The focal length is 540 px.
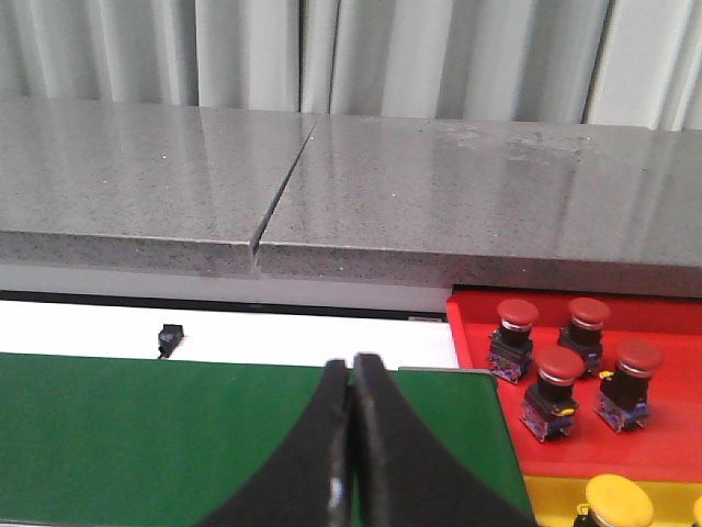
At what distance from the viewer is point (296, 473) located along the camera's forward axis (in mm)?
72

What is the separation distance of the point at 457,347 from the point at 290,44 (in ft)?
2.428

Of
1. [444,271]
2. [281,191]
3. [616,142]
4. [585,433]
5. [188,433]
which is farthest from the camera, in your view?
[616,142]

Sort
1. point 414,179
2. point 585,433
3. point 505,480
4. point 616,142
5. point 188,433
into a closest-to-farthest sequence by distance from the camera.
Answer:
point 505,480 → point 188,433 → point 585,433 → point 414,179 → point 616,142

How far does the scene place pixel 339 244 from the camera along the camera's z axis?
56.7 centimetres

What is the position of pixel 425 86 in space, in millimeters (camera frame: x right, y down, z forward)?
(141, -331, 1077)

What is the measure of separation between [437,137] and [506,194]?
282mm

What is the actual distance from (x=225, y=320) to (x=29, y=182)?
0.326 metres

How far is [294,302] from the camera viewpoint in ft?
2.032

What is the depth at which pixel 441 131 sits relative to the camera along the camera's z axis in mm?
1010

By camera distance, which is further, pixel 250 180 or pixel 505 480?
pixel 250 180

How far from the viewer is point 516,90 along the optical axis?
1084mm

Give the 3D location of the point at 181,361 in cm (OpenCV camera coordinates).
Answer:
(-13.7, 8.7, 42.8)

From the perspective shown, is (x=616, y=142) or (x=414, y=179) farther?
(x=616, y=142)

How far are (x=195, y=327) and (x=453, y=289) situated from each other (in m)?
0.284

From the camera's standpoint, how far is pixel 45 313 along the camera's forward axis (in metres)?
0.599

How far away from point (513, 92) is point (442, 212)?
0.553m

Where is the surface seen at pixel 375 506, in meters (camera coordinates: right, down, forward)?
(0.003, 0.031, 0.066)

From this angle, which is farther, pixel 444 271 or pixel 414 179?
pixel 414 179

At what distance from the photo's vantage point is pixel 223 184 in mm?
710

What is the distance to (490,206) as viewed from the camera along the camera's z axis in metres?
0.674

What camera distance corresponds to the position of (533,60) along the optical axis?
1073 mm

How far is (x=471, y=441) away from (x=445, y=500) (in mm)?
323
